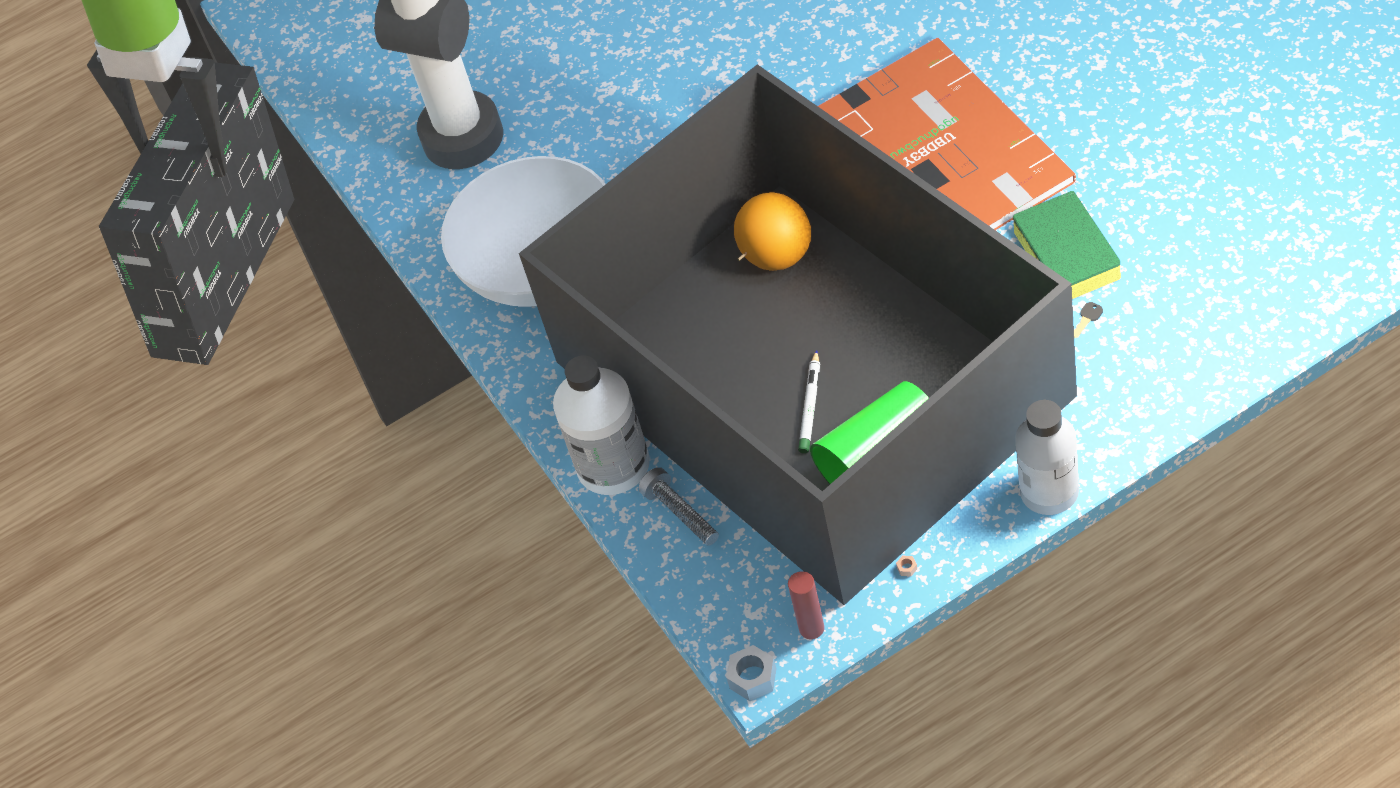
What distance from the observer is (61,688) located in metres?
3.198

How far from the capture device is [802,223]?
229.5 centimetres

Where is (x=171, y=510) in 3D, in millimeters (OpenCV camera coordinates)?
(-735, 162, 3339)

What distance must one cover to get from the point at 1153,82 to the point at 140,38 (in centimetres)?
103.6

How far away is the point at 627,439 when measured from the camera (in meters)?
2.170

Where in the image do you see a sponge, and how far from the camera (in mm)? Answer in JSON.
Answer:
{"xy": [1068, 243], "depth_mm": 2272}

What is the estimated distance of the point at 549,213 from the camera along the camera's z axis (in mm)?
2415

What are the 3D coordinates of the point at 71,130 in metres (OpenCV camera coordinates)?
(-0.995, -0.417, 3.801)

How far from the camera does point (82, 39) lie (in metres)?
3.919

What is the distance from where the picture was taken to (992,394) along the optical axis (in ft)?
6.832

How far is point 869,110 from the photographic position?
7.960 feet

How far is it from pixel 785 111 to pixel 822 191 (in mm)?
97

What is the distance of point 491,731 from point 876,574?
105.9 centimetres

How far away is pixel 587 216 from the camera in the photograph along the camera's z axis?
221.1 cm

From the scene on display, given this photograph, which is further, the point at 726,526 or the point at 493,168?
the point at 493,168

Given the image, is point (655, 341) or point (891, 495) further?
point (655, 341)

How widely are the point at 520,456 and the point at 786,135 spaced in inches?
43.16

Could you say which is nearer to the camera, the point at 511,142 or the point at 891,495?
the point at 891,495
